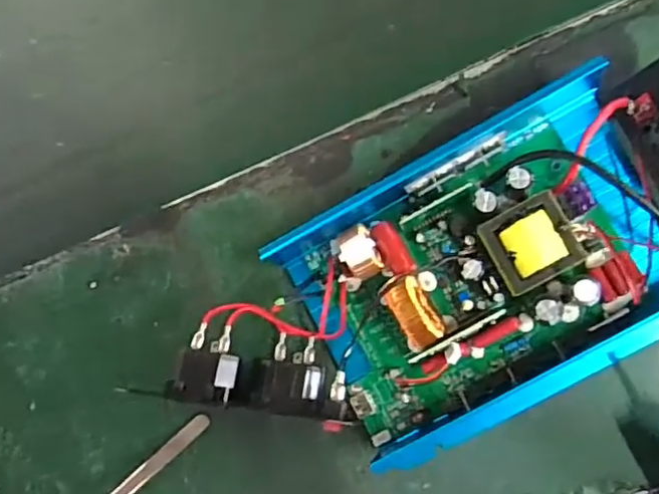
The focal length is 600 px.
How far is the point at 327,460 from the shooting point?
0.374 m

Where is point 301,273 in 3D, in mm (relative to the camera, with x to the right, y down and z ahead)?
(-16, 17, 382)

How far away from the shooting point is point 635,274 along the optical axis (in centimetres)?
31.8

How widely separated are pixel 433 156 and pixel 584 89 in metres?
0.098

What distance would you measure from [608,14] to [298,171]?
0.717 feet

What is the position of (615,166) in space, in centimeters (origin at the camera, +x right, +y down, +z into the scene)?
(16.9, -4.8, 34.1)

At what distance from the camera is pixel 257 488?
389 millimetres

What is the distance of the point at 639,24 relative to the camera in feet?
1.165

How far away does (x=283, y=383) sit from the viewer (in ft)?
1.191

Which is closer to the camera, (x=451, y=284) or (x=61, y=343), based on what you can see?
(x=451, y=284)

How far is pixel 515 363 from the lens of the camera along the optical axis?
0.335 metres

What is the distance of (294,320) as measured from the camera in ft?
1.291

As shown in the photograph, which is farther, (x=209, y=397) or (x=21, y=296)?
(x=21, y=296)

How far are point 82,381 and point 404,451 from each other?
0.739 feet

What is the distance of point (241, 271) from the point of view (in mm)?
406

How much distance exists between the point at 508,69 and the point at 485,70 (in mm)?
15

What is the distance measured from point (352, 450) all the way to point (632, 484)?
0.172 meters

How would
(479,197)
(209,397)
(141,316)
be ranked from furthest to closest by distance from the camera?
(141,316), (209,397), (479,197)

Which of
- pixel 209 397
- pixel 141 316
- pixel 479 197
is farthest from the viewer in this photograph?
pixel 141 316

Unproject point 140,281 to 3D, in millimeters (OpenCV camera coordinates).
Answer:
(-126, 25, 425)

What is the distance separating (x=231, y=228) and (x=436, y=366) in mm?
166

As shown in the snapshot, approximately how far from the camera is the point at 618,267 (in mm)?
323

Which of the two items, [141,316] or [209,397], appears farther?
[141,316]
